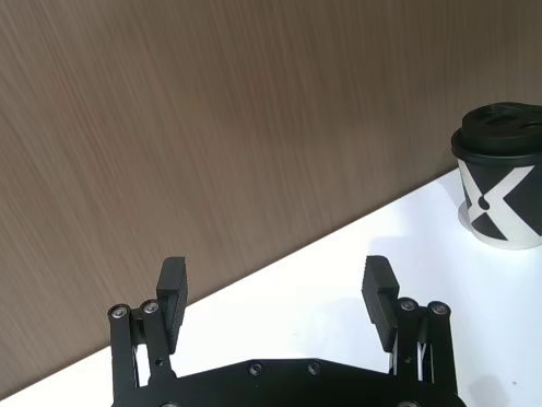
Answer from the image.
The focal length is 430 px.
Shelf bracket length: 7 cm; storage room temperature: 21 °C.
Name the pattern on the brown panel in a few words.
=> Fine streaky wood grain
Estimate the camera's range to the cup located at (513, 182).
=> I'd say 33.4cm.
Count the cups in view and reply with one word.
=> One
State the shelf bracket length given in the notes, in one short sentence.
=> The shelf bracket is 7 cm long.
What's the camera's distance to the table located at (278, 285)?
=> Its depth is about 41.3cm.
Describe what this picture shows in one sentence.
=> A black two-fingered gripper is open above a white surface, with a lidded black and white cup on the right and a brown wood-grain panel behind.
